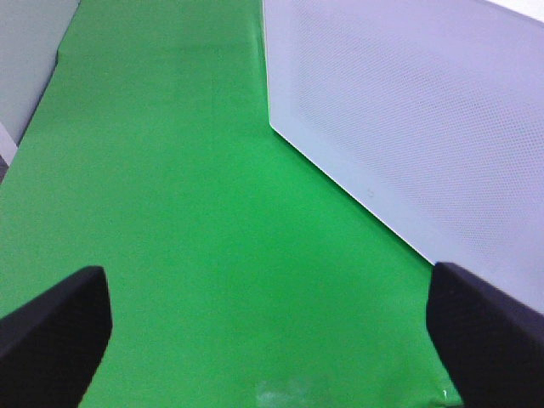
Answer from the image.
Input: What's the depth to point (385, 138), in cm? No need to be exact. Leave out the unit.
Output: 39
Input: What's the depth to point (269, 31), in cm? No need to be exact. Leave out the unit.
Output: 46
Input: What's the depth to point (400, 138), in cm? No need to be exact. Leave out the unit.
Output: 37
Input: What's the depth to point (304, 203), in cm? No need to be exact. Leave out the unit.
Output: 48
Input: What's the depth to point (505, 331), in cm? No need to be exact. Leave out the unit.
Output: 9
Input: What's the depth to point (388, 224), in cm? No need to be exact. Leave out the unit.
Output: 44
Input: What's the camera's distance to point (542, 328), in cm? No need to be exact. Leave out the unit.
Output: 8
